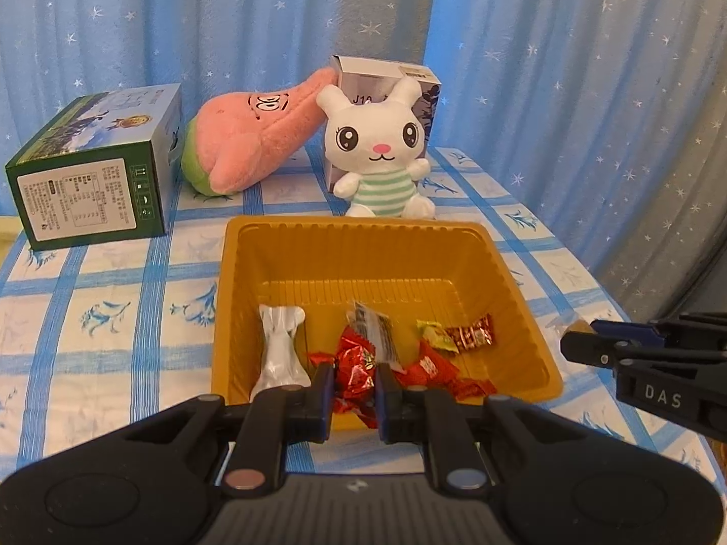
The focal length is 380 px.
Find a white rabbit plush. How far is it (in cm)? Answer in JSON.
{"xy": [371, 140], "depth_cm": 41.7}
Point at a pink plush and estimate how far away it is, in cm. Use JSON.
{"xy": [241, 135], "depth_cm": 43.9}
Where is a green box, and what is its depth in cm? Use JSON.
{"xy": [94, 177], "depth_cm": 34.3}
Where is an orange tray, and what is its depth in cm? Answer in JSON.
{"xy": [444, 273], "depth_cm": 42.7}
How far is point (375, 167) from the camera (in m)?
0.436
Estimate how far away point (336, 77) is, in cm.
44.1
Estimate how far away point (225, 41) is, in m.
0.580
